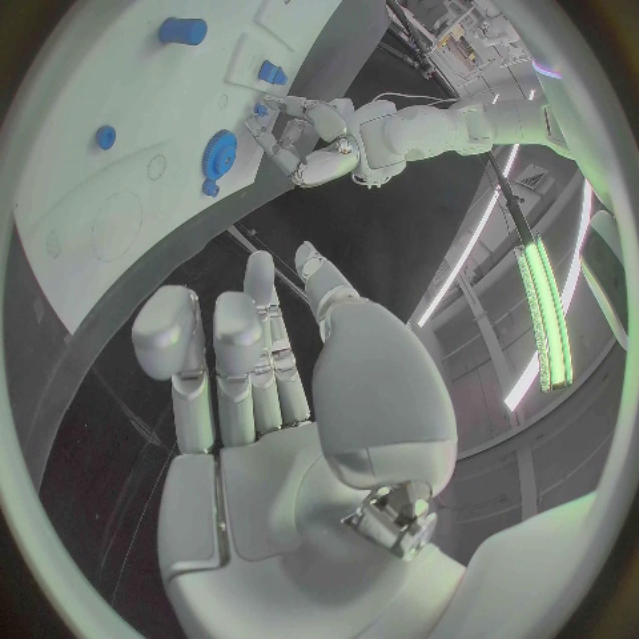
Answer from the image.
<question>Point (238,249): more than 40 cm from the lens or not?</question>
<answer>Yes.</answer>
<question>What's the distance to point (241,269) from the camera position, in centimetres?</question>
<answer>Depth: 79.0 cm.</answer>
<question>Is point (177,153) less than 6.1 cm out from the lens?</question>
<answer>No.</answer>
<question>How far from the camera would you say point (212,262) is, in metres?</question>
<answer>It's 0.706 m away.</answer>
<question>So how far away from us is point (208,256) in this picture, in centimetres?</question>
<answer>Estimated at 69.9 cm.</answer>
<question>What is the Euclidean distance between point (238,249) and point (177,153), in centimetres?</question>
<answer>The distance is about 70.9 cm.</answer>
